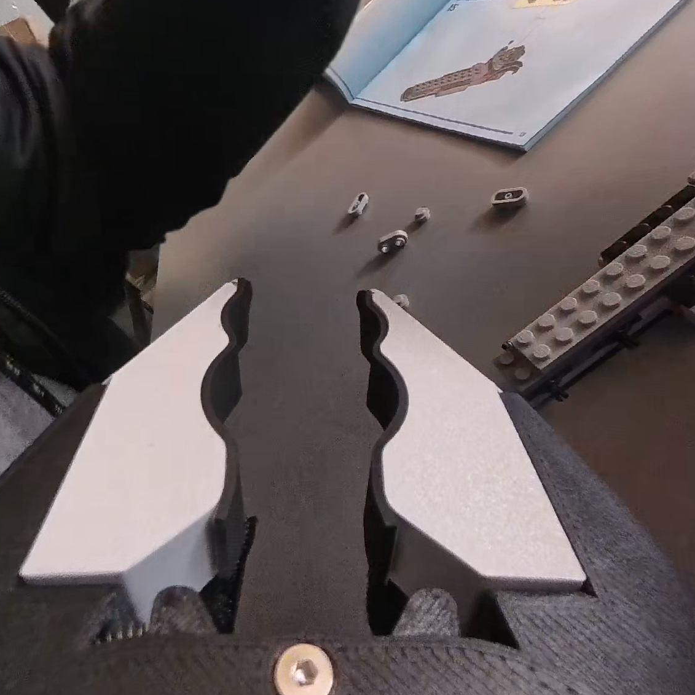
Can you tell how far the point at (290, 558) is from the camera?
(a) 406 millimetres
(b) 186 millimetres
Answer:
b
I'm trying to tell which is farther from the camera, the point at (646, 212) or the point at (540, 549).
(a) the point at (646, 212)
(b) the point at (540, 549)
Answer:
a
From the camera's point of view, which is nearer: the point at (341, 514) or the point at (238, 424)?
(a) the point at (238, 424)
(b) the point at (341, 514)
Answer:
b
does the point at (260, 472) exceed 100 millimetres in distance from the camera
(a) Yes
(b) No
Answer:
a
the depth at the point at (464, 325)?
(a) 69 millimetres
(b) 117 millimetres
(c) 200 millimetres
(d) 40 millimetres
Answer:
c
